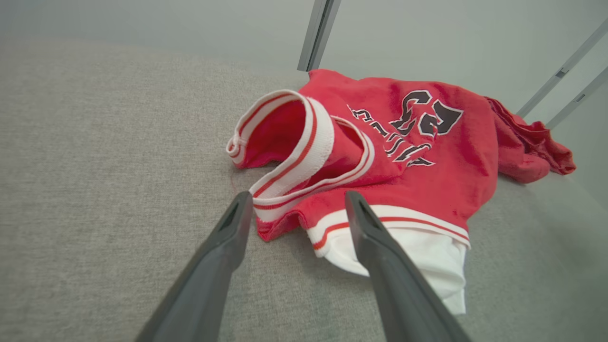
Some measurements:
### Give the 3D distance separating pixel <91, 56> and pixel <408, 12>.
approximately 71.7 centimeters

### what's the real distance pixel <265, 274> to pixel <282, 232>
approximately 2.7 centimeters

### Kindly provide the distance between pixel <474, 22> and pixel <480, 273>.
approximately 83.3 centimeters

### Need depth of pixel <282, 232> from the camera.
approximately 14.9 centimeters

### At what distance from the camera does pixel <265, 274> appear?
approximately 13.5 centimeters

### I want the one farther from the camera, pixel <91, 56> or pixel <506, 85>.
pixel <506, 85>

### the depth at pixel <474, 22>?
approximately 67.5 centimeters

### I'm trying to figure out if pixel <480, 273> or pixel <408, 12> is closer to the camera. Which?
pixel <480, 273>

